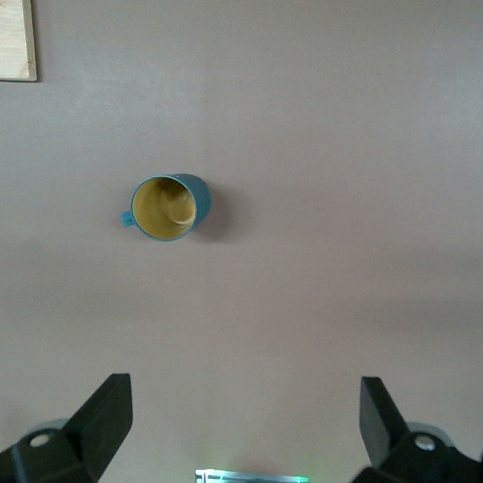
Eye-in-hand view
Centering the tool tip on the cup seen at (168, 207) calls for a sideways translation of 14.1 centimeters to the left.
From where the picture was taken, the cup seen at (168, 207) is about 56.7 centimeters away.
On the wrist cam picture, the cup seen at (168, 207) is away from where the fingers aim, vertically, by 6.4 centimeters up.
